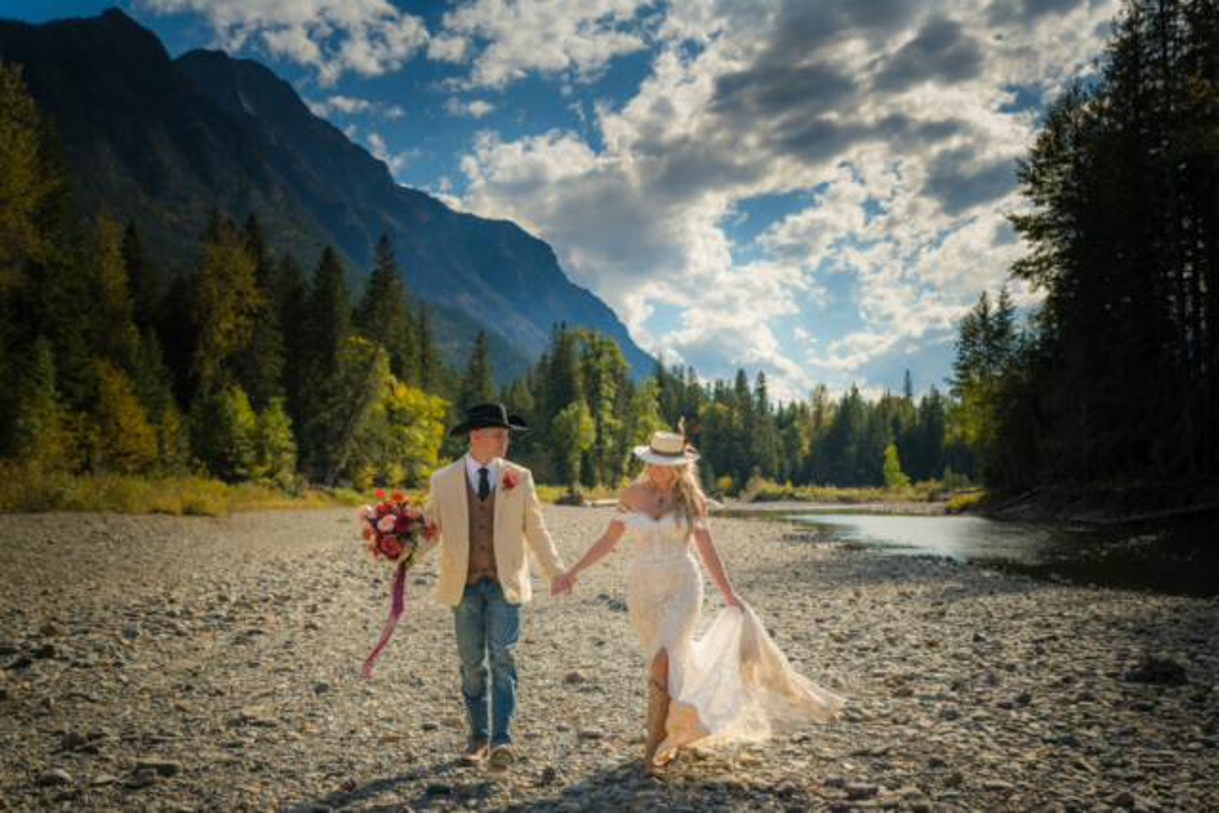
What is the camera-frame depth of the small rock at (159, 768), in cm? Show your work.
Edges: (135, 768), (182, 768)
True size across the line of sight ≈ 34.9 cm
Size in pixels = 182 - 135 = 47 px
Focal length ≈ 590 px
Depth = focal length · true size / size in pixels = 590 · 34.9 / 47 = 438.1 cm
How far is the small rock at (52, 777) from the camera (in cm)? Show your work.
Edges: (36, 779), (72, 777)
True size across the line of sight ≈ 25.9 cm
Size in pixels = √((72 - 36)² + (779 - 777)²) = 36 px
Depth = focal length · true size / size in pixels = 590 · 25.9 / 36 = 424.5 cm
